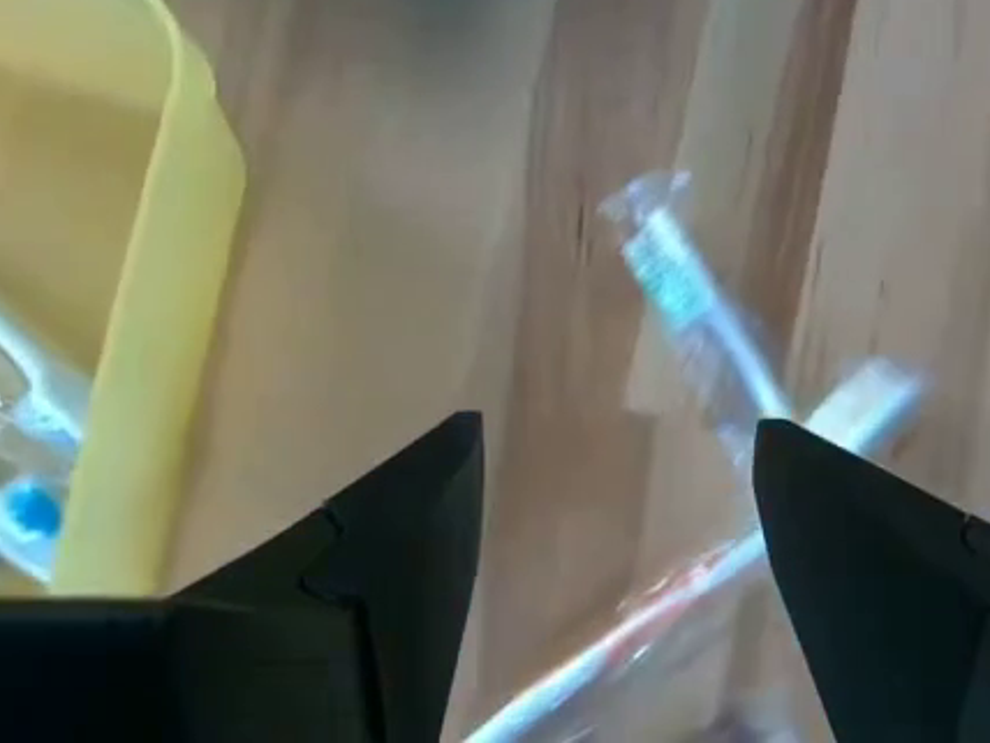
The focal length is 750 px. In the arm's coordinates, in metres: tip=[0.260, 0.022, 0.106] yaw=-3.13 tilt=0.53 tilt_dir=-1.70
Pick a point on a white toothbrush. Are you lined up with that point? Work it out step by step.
White toothbrush: pixel (49, 417)
Where the gripper would land: (561, 466)
Error right in the picture ≈ -0.128 m
Error up in the picture ≈ 0.010 m
Picture right, in the arm's axes = (cos(yaw), sin(yaw)) = (cos(-3.13), sin(-3.13)) = (-1.000, -0.012)
Picture up, in the arm's axes = (-sin(yaw), cos(yaw)) = (0.012, -1.000)
Move = error right * picture right + error up * picture up = -0.128 * (-1.000, -0.012) + 0.010 * (0.012, -1.000) = (0.128, -0.008) m
Goal = tip + move = (0.260, 0.022) + (0.128, -0.008) = (0.388, 0.014) m
Distance to move = sqrt(0.128^2 + (-0.008)^2) = 0.128 m
Lined up (within 0.02 m)? 0.128 >= 0.02, so no
